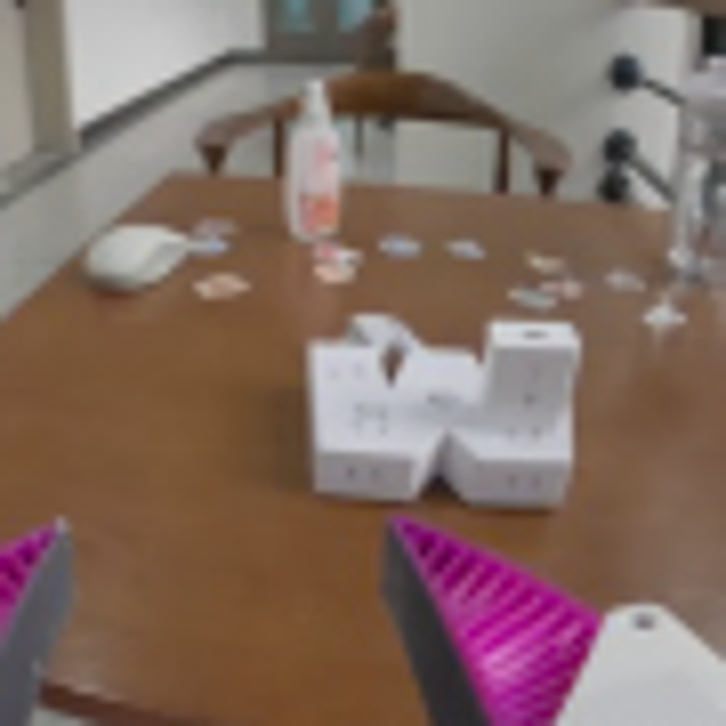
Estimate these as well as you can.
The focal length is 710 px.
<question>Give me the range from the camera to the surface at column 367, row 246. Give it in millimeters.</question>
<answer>about 670 mm</answer>
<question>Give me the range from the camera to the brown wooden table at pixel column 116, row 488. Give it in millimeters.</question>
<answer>about 355 mm</answer>
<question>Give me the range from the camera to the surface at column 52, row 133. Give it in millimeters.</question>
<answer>about 3582 mm</answer>
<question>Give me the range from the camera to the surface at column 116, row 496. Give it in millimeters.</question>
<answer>about 350 mm</answer>
